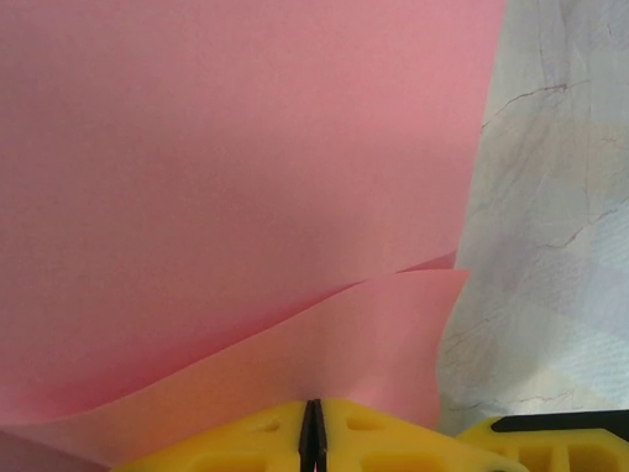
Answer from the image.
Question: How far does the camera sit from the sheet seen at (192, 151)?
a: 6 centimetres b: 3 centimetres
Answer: a

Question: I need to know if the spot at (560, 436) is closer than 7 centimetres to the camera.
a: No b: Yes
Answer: a

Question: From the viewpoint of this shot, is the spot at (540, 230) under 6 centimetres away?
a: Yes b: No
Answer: b

